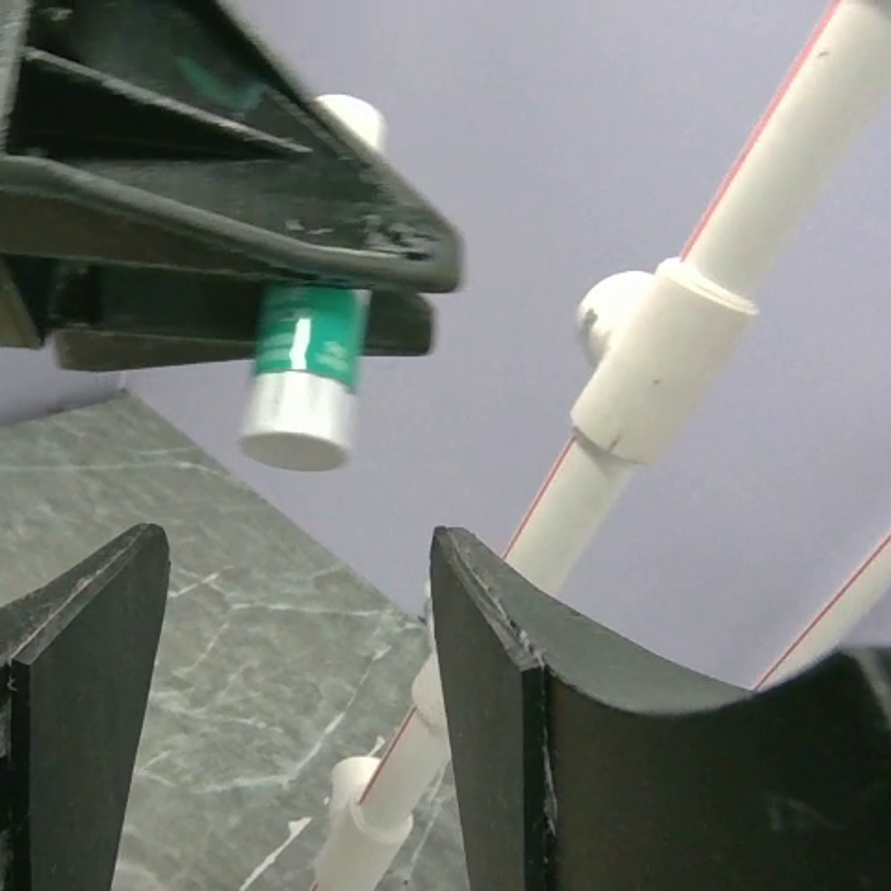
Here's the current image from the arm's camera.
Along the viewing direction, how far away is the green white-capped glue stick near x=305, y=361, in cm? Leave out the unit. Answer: 13.9
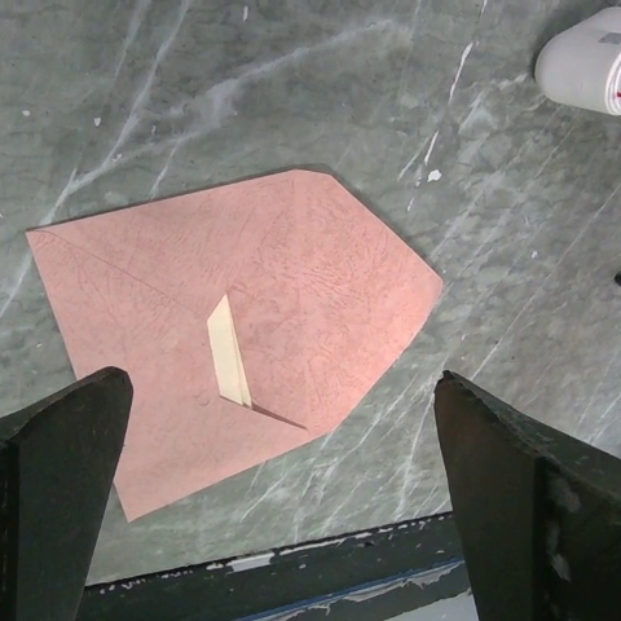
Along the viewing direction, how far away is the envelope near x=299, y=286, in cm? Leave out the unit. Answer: 27.5
